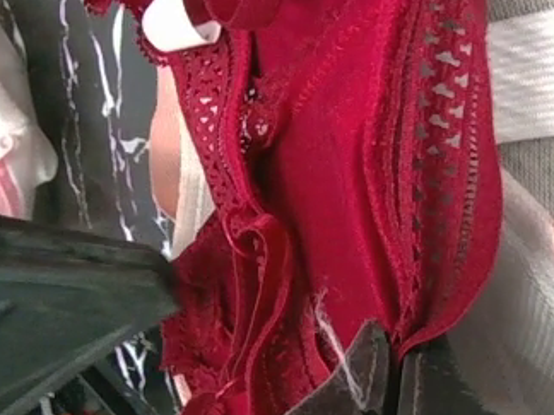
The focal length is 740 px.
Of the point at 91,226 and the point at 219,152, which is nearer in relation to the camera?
the point at 219,152

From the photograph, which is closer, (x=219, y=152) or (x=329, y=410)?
(x=329, y=410)

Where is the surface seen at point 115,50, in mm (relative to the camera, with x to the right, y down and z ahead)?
(-58, -59, 302)

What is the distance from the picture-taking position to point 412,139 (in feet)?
0.405

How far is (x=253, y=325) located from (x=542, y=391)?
2.70 inches

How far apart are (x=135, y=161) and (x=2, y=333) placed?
0.135 metres

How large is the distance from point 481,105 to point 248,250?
0.236ft

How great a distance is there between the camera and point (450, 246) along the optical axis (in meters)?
0.123

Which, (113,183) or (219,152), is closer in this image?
(219,152)

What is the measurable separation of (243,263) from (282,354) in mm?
24

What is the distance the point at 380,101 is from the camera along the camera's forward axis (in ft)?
0.419

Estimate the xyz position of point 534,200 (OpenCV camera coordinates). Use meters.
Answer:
(0.050, -0.002, 0.139)

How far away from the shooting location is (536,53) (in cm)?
13.7

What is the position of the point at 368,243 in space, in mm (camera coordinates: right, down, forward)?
(16, 6, 131)

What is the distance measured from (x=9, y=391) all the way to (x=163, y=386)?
0.157 meters

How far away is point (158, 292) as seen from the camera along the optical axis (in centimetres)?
18.5

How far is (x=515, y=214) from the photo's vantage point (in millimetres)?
140

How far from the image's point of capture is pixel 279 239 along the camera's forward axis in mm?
169

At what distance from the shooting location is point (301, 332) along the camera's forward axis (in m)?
0.175

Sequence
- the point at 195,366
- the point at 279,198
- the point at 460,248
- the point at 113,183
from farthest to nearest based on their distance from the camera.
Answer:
the point at 113,183, the point at 195,366, the point at 279,198, the point at 460,248

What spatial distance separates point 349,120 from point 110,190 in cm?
21.5

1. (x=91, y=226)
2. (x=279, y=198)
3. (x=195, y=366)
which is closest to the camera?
(x=279, y=198)

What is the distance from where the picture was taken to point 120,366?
378 mm
